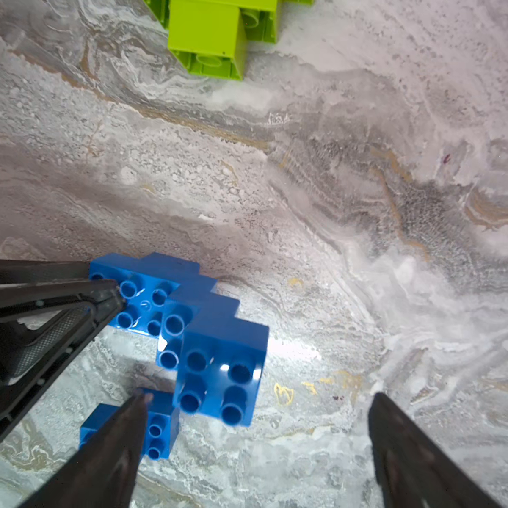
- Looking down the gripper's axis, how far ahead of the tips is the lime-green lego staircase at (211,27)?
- 3.7 inches
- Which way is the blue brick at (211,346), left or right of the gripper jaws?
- left
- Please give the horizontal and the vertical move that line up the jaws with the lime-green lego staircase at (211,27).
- 0.8 inches left, 4.5 inches up
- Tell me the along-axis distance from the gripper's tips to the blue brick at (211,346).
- 0.6 inches
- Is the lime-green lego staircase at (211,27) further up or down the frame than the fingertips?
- up
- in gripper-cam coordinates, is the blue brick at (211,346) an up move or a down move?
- up
